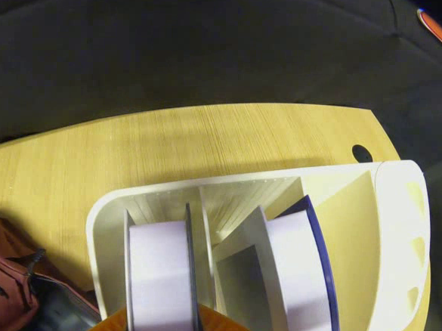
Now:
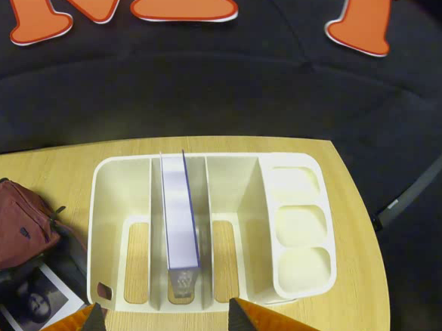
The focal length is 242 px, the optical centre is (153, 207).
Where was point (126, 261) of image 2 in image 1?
hidden
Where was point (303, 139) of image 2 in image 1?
[345, 108]
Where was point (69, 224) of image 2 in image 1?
[58, 254]
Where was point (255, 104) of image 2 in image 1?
[308, 65]
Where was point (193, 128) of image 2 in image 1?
[217, 96]
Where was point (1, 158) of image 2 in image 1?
out of view
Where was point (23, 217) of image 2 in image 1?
out of view
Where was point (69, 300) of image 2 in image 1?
out of view
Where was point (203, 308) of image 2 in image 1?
out of view
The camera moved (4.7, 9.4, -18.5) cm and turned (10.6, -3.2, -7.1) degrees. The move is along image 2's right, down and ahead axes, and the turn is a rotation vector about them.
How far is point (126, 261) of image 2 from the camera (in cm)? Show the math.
Same point in image 1: hidden, so can't triangulate
Depth ≈ 44.5 cm
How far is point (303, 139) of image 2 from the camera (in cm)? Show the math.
Same point in image 1: (345, 108)
Lens distortion: too large to triangulate
Depth ≈ 57.5 cm
